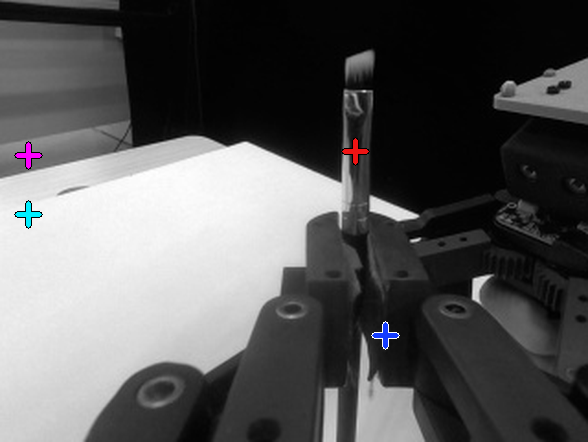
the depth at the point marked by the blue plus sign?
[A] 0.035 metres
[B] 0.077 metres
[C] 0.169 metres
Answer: B
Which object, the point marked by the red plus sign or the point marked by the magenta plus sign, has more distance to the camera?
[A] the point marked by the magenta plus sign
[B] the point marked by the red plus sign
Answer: A
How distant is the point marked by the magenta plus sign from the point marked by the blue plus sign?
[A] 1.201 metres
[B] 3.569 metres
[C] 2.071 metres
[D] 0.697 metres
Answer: C
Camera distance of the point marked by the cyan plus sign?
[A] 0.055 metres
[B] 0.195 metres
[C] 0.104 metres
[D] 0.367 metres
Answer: D
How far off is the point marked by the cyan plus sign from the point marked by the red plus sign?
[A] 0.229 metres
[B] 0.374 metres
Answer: B
